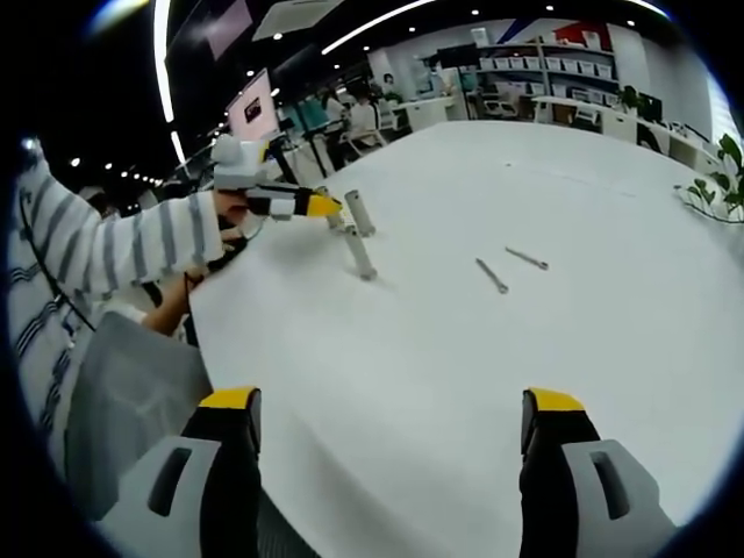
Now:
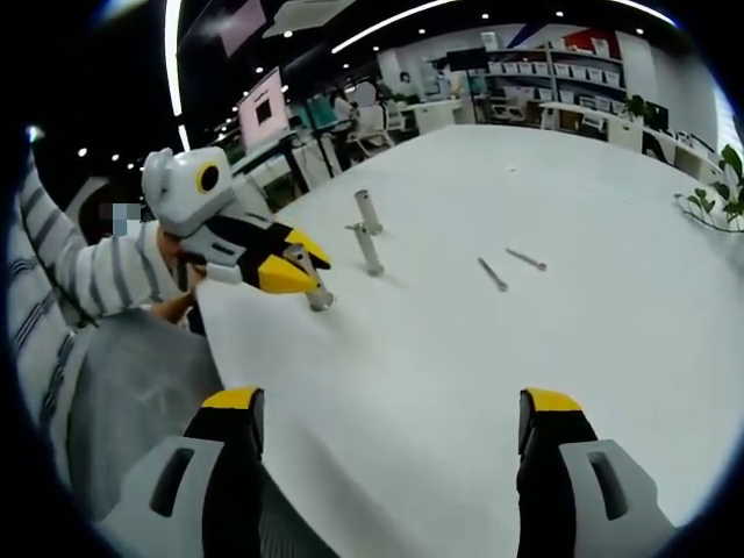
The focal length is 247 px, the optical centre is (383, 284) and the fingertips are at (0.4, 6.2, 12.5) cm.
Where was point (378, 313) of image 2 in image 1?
[371, 318]
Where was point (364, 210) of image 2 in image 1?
[355, 212]
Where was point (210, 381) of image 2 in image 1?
[205, 391]
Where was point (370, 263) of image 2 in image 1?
[362, 267]
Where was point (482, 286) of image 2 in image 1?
[480, 287]
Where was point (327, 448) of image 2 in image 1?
[325, 447]
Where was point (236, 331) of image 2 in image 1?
[231, 338]
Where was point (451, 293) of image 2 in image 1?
[448, 296]
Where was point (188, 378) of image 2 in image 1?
[185, 388]
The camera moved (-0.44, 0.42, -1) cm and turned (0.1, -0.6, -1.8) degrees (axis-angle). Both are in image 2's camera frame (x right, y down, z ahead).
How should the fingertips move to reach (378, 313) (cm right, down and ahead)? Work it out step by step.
In image 1: (371, 318)
Lens distortion: small
Without the rotation = (371, 318) rotated by (-0.1, 0.6, 1.8) degrees = (373, 318)
Shift in x = 373 - 378 = -5 px, too small to triangulate
Depth by eye ≈ 23.6 cm
Right of the camera = (x - centre x) × depth / focal length = (378 - 383) × 23.6 / 247 = -0.5 cm
Down from the camera = (y - centre y) × depth / focal length = (313 - 284) × 23.6 / 247 = 2.8 cm
From the fingertips = (right, down, depth) - fingertips = (-0.5, 2.8, 23.6) - (0.4, 6.2, 12.5) = (-0.9, -3.4, 11.1) cm
Is that point where the fingertips would close? no
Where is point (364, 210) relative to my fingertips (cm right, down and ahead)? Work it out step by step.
In image 1: (355, 212)
Lens distortion: small
Without the rotation = (355, 212) rotated by (-0.1, 0.6, 1.8) degrees = (360, 212)
Shift in x = 360 - 364 = -4 px, too small to triangulate
Depth by eye ≈ 32.5 cm
Right of the camera ≈ -2.6 cm
Down from the camera ≈ -10.0 cm
From the fingertips = (right, down, depth) - fingertips = (-2.6, -10.0, 32.5) - (0.4, 6.2, 12.5) = (-3.0, -16.2, 20.0) cm
Is that point where the fingertips would close? no
